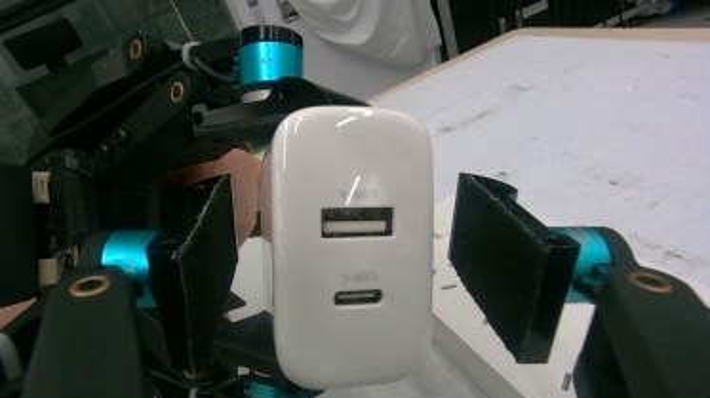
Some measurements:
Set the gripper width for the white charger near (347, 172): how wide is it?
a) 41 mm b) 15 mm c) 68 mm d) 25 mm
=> d
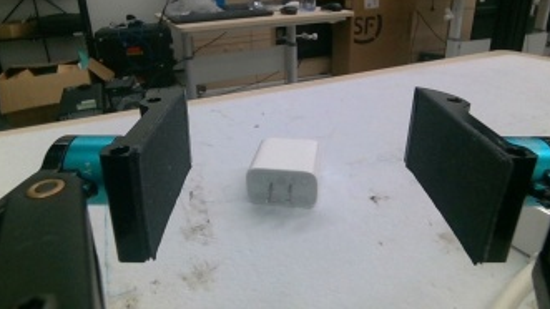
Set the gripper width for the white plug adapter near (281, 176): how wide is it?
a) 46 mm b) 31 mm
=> a
